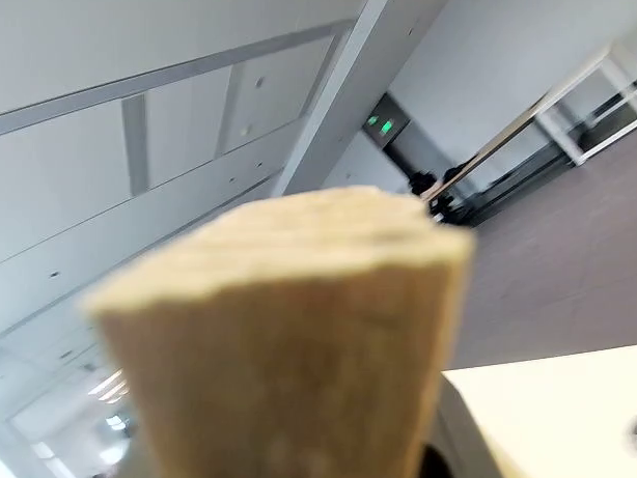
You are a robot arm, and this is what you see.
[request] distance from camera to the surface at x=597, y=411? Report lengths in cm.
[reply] roughly 35.0 cm
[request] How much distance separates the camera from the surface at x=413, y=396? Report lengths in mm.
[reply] roughly 51 mm
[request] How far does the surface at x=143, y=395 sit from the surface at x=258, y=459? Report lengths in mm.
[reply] roughly 22 mm
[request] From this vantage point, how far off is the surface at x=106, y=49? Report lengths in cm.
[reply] roughly 167.9 cm
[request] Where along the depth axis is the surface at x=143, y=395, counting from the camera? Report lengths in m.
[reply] roughly 0.047 m
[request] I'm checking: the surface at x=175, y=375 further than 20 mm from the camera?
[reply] yep
